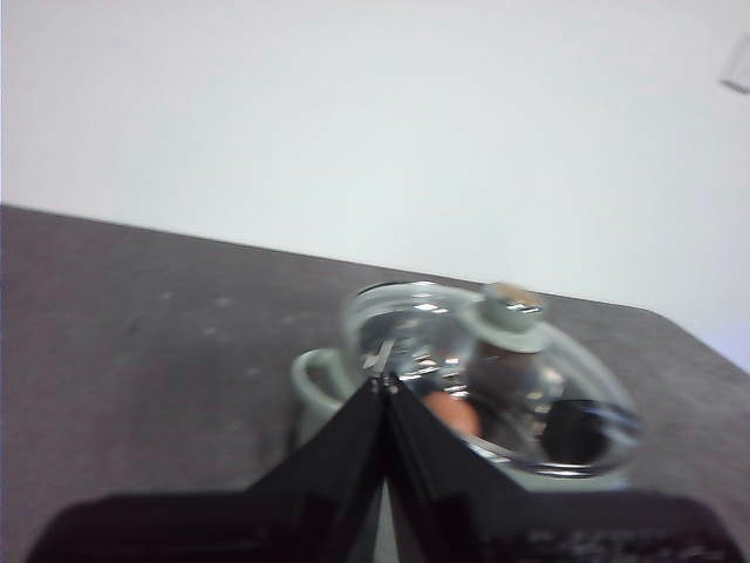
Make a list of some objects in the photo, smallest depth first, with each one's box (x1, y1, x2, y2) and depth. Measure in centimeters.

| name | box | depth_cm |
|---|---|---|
| orange round object | [423, 392, 480, 435] | 41.7 |
| glass pot lid | [343, 282, 641, 477] | 47.7 |

